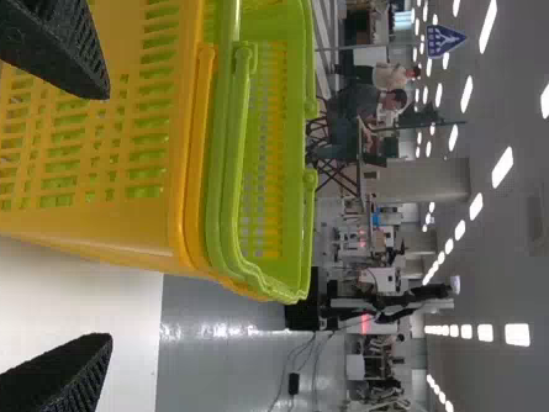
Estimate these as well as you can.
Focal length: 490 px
| depth to the green basket at (225, 169) | 29 cm |
